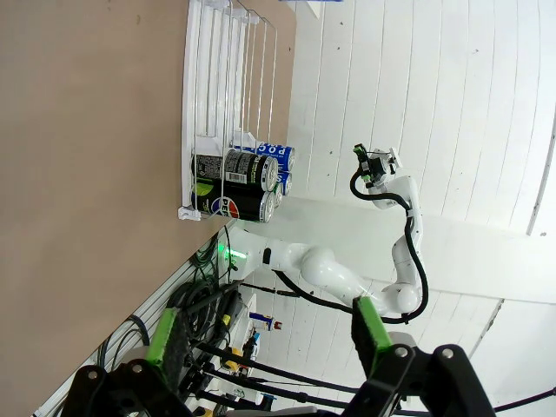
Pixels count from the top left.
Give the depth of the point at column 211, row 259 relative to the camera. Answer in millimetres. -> 1008
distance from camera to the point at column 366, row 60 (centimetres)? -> 179.9
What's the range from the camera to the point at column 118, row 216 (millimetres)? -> 370
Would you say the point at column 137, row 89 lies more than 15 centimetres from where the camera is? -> yes
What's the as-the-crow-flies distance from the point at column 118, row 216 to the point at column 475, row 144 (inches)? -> 84.6
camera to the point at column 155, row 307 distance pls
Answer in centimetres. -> 74.4
